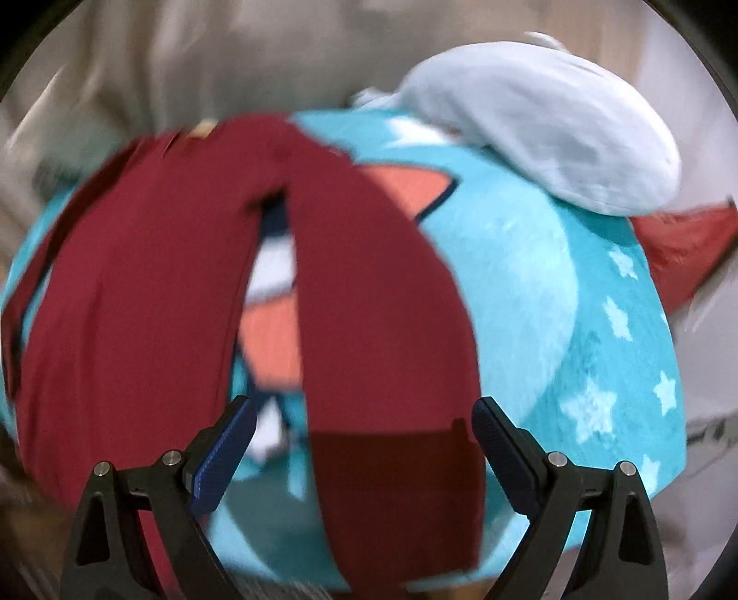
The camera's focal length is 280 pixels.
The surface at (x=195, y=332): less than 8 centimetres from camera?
No
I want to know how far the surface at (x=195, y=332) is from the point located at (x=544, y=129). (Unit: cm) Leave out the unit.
32.7
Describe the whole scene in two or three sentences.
A dark red long-sleeved garment lies spread out on a turquoise bed cover printed with stars and bold cartoon-like shapes. A pale, rounded pillow or cushion rests at the upper right, with a piece of red fabric near it. Two black gripper fingers reach in from the bottom of the view.
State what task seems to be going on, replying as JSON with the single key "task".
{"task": "folding or arranging a garment on a bed"}
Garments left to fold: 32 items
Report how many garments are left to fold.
There are 32 items left to fold.
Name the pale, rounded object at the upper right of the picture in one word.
Pillow
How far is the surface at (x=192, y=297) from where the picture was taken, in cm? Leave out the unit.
17.5
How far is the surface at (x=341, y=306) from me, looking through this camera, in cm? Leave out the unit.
16.5
